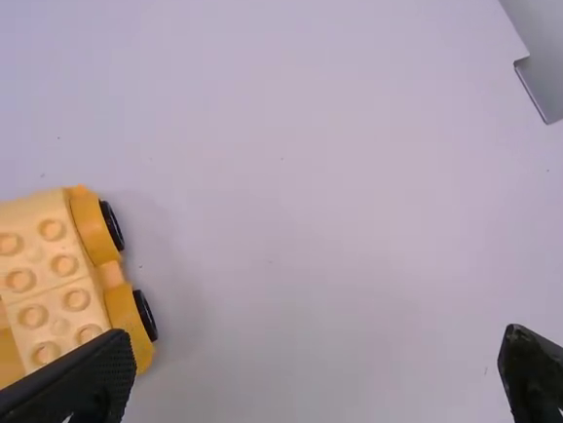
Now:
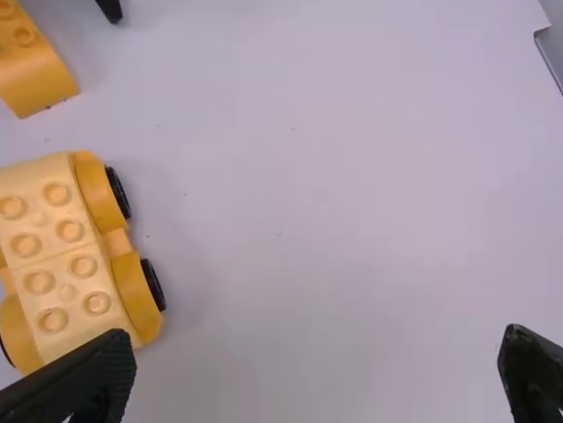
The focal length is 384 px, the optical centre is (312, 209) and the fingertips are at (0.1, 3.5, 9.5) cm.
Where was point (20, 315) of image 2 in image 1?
[14, 350]
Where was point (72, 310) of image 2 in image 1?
[64, 343]
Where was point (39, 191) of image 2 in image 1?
[34, 227]
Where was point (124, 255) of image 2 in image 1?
[116, 287]
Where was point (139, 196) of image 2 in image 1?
[133, 228]
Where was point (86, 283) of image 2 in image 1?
[79, 316]
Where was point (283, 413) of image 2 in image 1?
out of view
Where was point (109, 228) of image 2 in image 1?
[102, 261]
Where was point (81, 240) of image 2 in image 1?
[74, 274]
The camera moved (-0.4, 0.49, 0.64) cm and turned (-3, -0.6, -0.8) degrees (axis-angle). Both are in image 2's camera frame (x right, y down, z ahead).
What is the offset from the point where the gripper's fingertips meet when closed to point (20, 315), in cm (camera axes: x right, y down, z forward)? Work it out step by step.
Same point in image 1: (14, 350)
Lens distortion: small
Without the rotation = (14, 350) rotated by (3, 0.6, 0.8) degrees = (24, 323)
Parallax in y = 323 - 315 = 8 px, too small to triangulate
Depth by eye ≈ 14.8 cm
Right of the camera ≈ -11.4 cm
Down from the camera ≈ 4.2 cm
From the fingertips = (right, down, depth) - fingertips = (-11.4, 4.2, 14.8) - (0.1, 3.5, 9.5) = (-11.5, 0.7, 5.3) cm
Between the fingers? no
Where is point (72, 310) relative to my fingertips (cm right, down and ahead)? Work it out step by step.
Same point in image 1: (64, 343)
Lens distortion: small
Without the rotation = (64, 343) rotated by (3, 0.6, 0.8) degrees = (72, 317)
Parallax in y = 317 - 310 = 7 px, too small to triangulate
Depth by eye ≈ 15.0 cm
Right of the camera = (x - centre x) · depth / focal length = (72 - 312) · 15.0 / 384 = -9.4 cm
Down from the camera = (y - centre y) · depth / focal length = (310 - 209) · 15.0 / 384 = 3.9 cm
From the fingertips = (right, down, depth) - fingertips = (-9.4, 3.9, 15.0) - (0.1, 3.5, 9.5) = (-9.5, 0.4, 5.5) cm
Between the fingers? no
